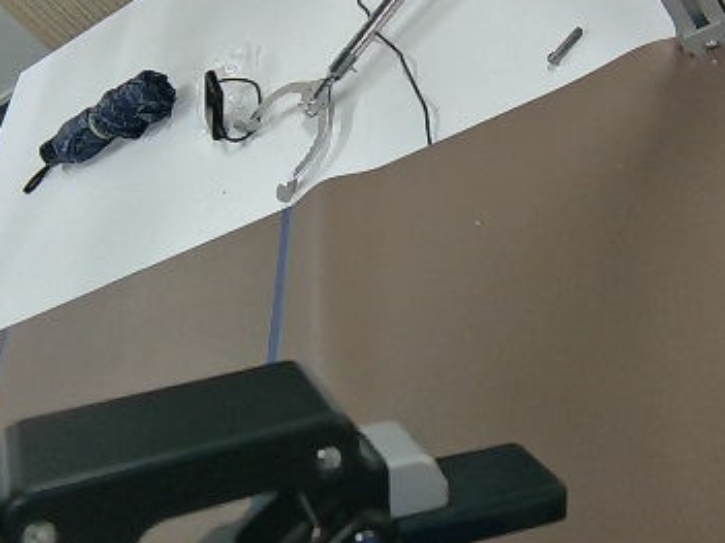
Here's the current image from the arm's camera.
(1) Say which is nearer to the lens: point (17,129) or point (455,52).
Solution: Point (455,52)
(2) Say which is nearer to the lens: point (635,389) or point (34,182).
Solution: Point (635,389)
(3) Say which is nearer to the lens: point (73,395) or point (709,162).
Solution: Point (709,162)
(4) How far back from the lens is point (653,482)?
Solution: 52.3 cm
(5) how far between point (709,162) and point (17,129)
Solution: 127.1 cm
